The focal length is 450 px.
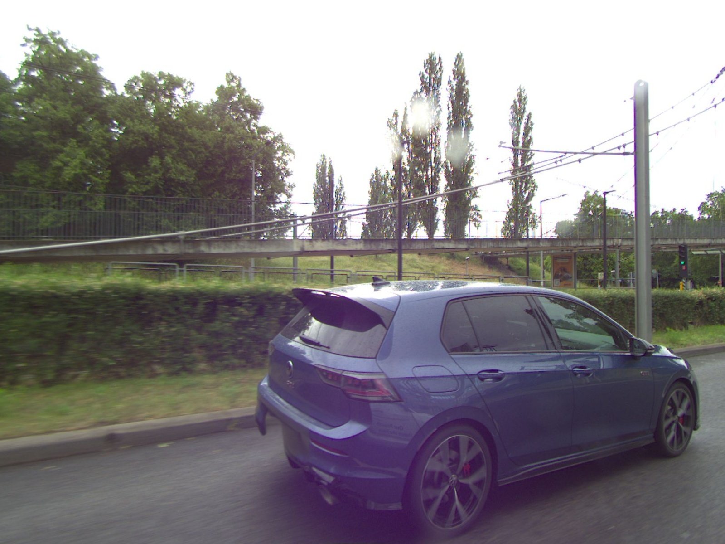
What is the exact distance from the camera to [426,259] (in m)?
58.2

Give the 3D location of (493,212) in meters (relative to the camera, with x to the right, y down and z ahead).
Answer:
(5.78, -2.53, 19.89)

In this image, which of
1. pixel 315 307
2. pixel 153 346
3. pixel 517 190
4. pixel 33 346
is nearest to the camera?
pixel 315 307

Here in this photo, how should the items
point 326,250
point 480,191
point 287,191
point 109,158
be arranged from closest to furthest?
point 326,250 → point 109,158 → point 287,191 → point 480,191

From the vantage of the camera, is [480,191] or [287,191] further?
[480,191]

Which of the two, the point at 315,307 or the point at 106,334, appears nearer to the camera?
the point at 315,307

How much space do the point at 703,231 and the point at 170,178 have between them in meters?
37.7

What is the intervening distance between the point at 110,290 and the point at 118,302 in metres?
0.19

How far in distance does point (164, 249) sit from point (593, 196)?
2954 inches

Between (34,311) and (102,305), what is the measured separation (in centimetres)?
72

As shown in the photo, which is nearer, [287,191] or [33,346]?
[33,346]

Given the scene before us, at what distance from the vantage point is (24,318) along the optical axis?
5122 mm

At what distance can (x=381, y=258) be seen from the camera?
55.7m

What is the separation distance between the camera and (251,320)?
224cm

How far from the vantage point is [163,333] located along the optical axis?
5.96 meters

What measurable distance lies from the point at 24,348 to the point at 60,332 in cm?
46

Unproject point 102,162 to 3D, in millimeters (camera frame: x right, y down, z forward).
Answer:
(-19266, -7782, 32653)

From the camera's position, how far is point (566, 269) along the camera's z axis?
24674 millimetres

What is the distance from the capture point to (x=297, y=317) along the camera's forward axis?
2.34 meters

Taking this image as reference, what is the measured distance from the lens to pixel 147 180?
31.3 metres

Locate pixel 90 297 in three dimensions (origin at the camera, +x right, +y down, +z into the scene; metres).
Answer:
(-3.38, 0.30, 5.47)

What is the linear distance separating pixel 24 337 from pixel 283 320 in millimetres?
4559

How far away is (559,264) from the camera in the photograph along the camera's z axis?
82.0ft
